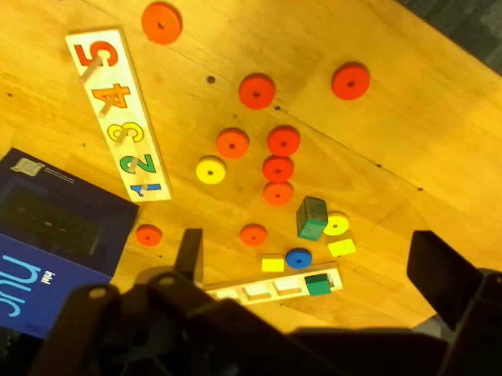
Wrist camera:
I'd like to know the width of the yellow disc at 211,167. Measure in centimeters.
3.7 centimeters.
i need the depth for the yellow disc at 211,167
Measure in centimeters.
46.8 centimeters.
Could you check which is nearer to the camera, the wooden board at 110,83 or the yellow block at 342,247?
The wooden board.
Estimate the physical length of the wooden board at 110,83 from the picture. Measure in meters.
0.213 meters.
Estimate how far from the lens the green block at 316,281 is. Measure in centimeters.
57.2 centimeters.
